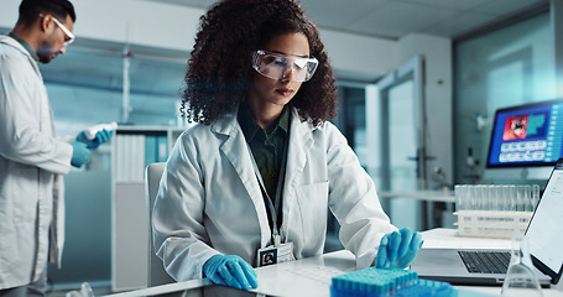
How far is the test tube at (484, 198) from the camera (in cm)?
152.1
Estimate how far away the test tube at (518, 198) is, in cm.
148.3
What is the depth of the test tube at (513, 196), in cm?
149.3
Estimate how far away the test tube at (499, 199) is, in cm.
150.4
